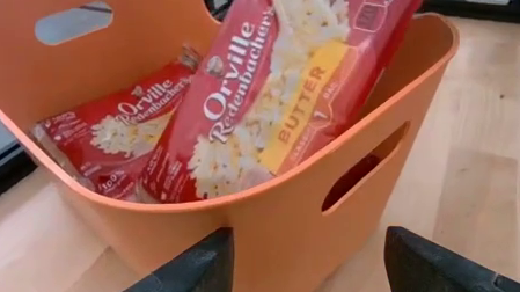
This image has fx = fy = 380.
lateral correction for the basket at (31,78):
left
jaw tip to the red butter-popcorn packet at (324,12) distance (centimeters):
10.4
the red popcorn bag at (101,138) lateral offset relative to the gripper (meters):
left 0.132
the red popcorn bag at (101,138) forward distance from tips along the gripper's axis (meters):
0.155
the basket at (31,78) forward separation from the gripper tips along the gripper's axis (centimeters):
18.6
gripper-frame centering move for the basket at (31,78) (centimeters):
left 19.2 / up 3.5
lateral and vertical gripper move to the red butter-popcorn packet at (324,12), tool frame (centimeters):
right 1.0 / up 7.0
